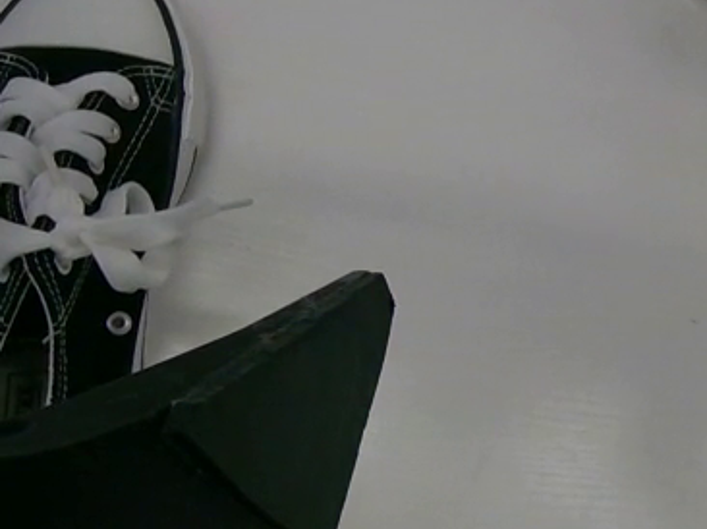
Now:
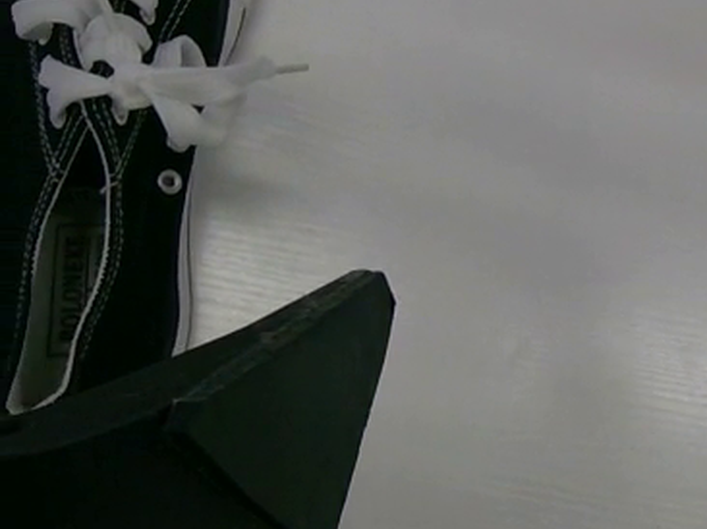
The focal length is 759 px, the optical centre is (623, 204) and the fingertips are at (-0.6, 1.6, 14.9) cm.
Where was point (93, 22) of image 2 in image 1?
[38, 178]
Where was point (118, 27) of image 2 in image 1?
[63, 182]
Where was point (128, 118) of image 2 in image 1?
[72, 267]
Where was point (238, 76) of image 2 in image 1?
[181, 217]
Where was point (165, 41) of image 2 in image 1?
[113, 188]
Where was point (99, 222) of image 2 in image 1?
[45, 370]
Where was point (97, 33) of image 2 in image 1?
[41, 189]
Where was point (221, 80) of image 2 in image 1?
[161, 224]
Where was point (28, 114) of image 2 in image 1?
out of view
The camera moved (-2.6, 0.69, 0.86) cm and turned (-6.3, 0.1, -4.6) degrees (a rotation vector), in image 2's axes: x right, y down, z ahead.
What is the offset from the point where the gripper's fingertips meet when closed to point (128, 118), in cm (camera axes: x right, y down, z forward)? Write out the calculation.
In image 1: (72, 267)
Lens distortion: small
With the camera's turn undone = (72, 267) rotated by (6.3, -0.1, 4.6) degrees = (70, 139)
Parallax in x = 70 - 128 = -58 px
Pixels from centre = 70 - 623 = -553 px
Depth = (focal length × move right - pixels from centre × move ahead) / parallax = (759 × (-2.6) - (-553) × 0.86) / (-58) = (-1973.4 - (-475.58)) / (-58) = -1497.82 / (-58) = 25.8 cm
Right of the camera ≈ -17.1 cm
Down from the camera ≈ -2.9 cm
Offset = (right, down, depth) - fingertips = (-17.1, -2.9, 25.8) - (-0.6, 1.6, 14.9) = (-16.5, -4.5, 10.9) cm
Between the fingers? no
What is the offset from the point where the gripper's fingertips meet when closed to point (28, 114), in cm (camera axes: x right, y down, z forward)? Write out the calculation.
In image 1: out of view, so can't triangulate
Depth ≈ 25.2 cm
Right of the camera ≈ -20.1 cm
Down from the camera ≈ -3.0 cm
Offset = (right, down, depth) - fingertips = (-20.1, -3.0, 25.2) - (-0.6, 1.6, 14.9) = (-19.5, -4.6, 10.3) cm
Between the fingers? no
